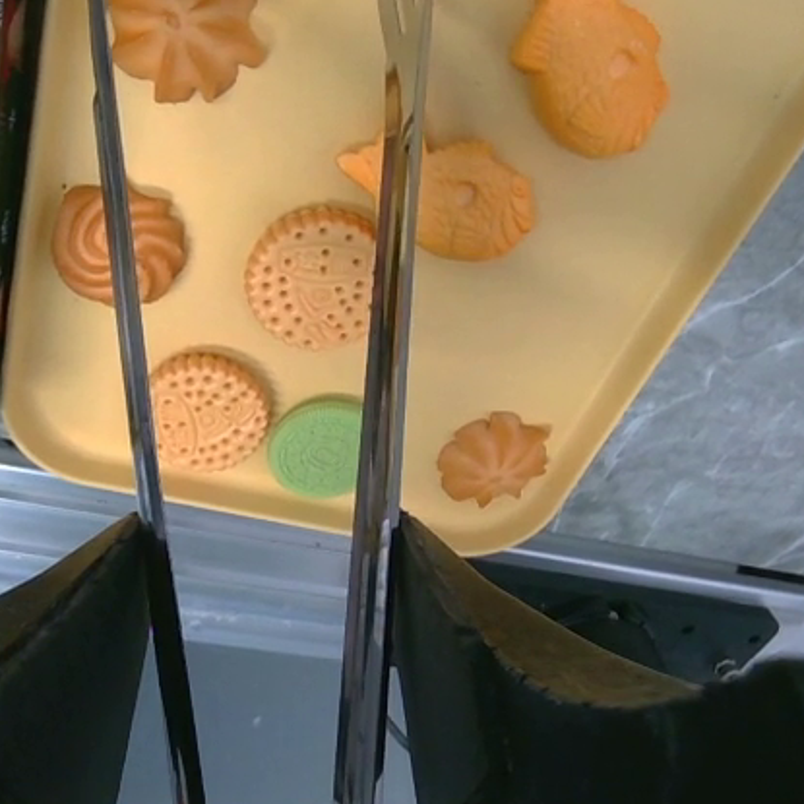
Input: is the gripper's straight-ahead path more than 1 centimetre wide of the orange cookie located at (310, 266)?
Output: Yes
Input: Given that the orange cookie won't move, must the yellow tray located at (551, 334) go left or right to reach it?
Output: Left
